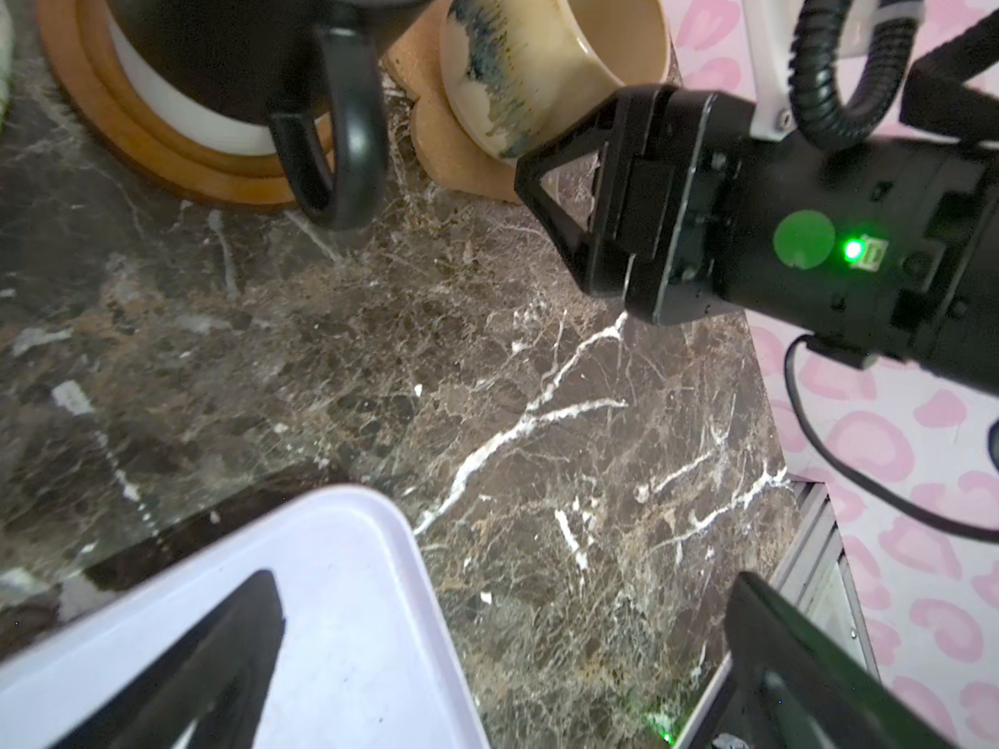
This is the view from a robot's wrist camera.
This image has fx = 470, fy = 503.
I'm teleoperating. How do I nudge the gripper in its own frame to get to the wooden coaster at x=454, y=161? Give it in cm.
The gripper should go 2.1 cm left, 5.2 cm up and 19.6 cm forward.
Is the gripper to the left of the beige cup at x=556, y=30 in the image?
yep
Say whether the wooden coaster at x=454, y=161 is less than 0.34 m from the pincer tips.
yep
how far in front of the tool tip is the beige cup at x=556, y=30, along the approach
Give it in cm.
14.9 cm ahead.
